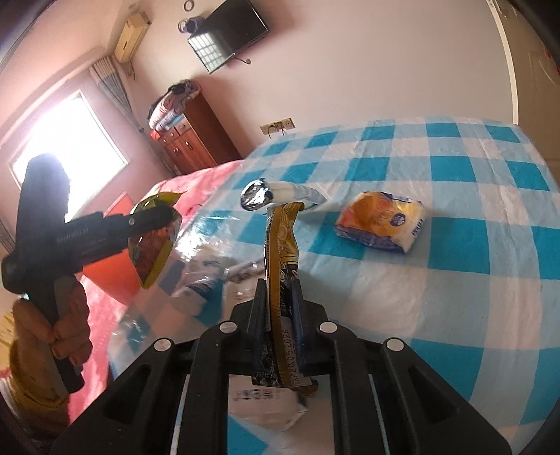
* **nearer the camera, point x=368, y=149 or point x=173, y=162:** point x=368, y=149
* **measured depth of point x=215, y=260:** 0.248 m
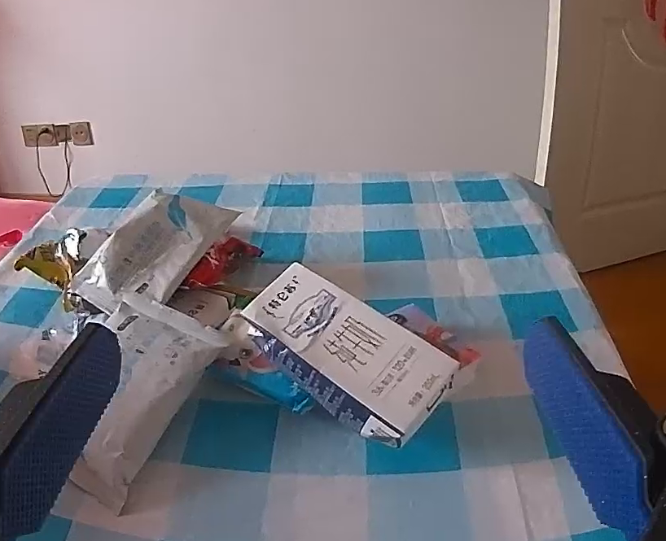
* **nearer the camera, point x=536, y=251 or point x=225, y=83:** point x=536, y=251
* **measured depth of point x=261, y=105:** 1.557 m
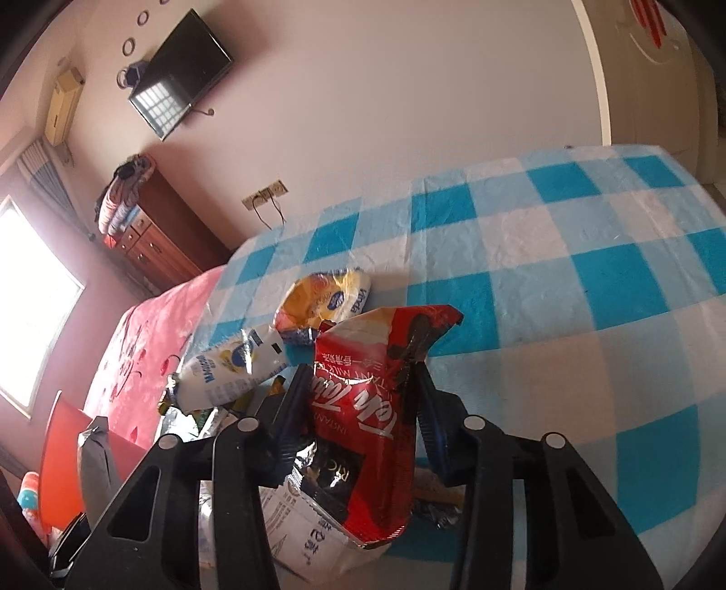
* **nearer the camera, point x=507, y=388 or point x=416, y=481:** point x=416, y=481
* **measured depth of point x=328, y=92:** 0.964 m
